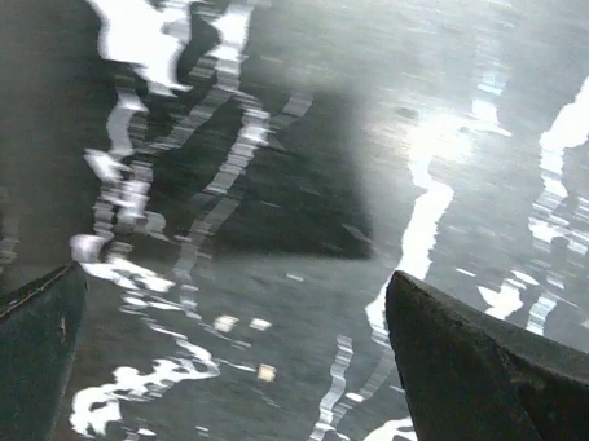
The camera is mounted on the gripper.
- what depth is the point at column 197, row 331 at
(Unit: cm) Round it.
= 17
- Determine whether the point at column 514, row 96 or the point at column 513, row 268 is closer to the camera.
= point at column 514, row 96
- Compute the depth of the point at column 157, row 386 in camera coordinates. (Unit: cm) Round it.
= 18
